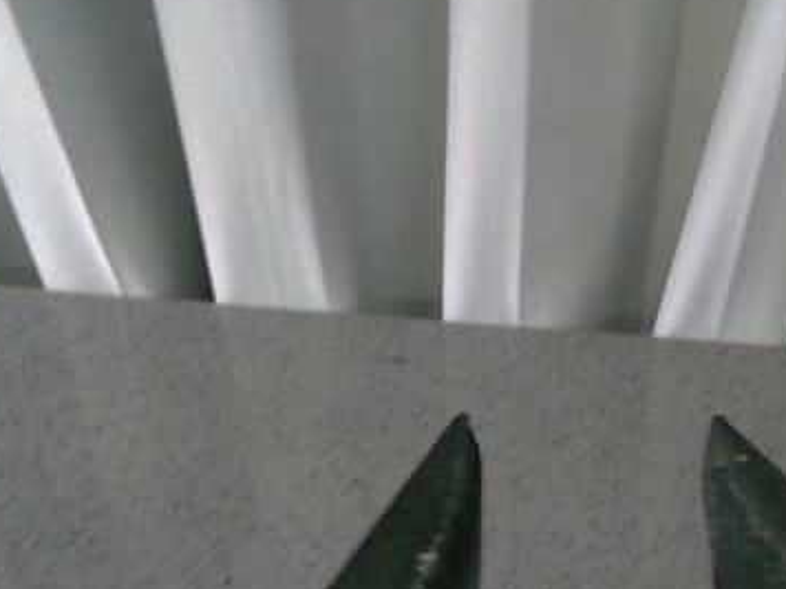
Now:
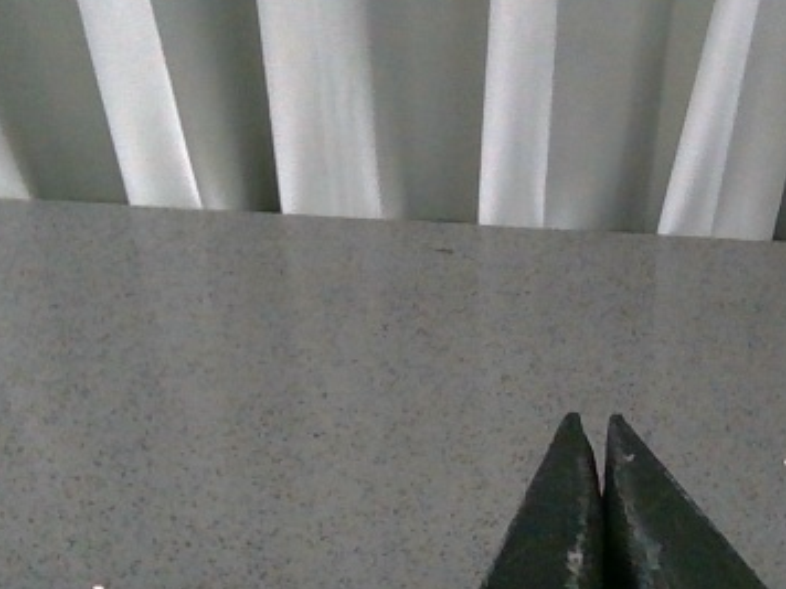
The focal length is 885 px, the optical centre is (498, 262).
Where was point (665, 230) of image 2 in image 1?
[662, 333]
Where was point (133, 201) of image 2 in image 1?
[44, 289]
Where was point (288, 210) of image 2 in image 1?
[220, 300]
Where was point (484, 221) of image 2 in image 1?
[448, 319]
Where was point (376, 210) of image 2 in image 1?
[322, 304]
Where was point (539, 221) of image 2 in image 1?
[513, 322]
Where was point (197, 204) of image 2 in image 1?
[115, 292]
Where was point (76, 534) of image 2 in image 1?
out of view
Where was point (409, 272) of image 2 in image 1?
[353, 392]
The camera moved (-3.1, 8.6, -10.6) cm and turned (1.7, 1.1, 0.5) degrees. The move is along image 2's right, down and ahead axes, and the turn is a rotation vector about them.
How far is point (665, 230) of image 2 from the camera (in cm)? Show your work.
In image 1: (662, 333)
Lens distortion: small
Without the rotation = (662, 333) rotated by (-1.7, -1.1, -0.5) degrees = (646, 358)
Shift in y = 358 - 230 = 128 px
Pixels from centre = 358 - 262 = 96 px
Depth = (focal length * move down - pixels from centre * move ahead) / shift = (885 * 8.6 - 96 * (-10.6)) / 128 = (7611 - (-1017.6)) / 128 = 8628.6 / 128 = 67.4 cm
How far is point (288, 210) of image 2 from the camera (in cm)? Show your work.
In image 1: (220, 300)
Lens distortion: small
Without the rotation = (220, 300) rotated by (-1.7, -1.1, -0.5) degrees = (201, 329)
Shift in y = 329 - 210 = 119 px
Pixels from centre = 329 - 262 = 67 px
Depth = (focal length * move down - pixels from centre * move ahead) / shift = (885 * 8.6 - 67 * (-10.6)) / 119 = (7611 - (-710.2)) / 119 = 8321.2 / 119 = 69.9 cm
